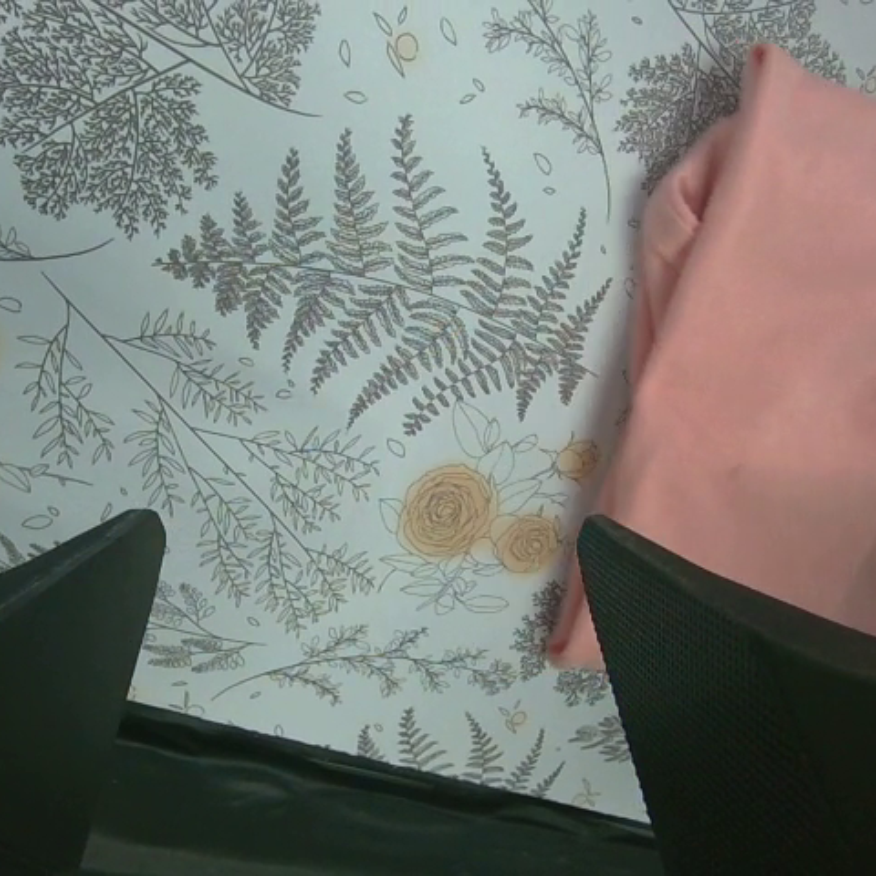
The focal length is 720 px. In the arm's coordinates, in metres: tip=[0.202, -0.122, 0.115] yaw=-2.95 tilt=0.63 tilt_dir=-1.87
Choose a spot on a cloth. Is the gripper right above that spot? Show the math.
Cloth: pixel (792, 455)
Where the gripper would land: (269, 405)
Gap right in the image ≈ 0.215 m
Gap up in the image ≈ -0.036 m
Image right, in the arm's axes = (cos(yaw), sin(yaw)) = (cos(-2.95), sin(-2.95)) = (-0.982, -0.190)
Image up, in the arm's axes = (-sin(yaw), cos(yaw)) = (0.190, -0.982)
Move = gap right × image right + gap up × image up = 0.215 × (-0.982, -0.190) + (-0.036) × (0.190, -0.982) = (-0.218, -0.005) m
Target = tip + move = (0.202, -0.122) + (-0.218, -0.005) = (-0.016, -0.127) m
Length of the move = √((-0.218)² + (-0.005)²) = 0.218 m
Lined up (within 0.02 m)? 0.218 ≥ 0.02, so no
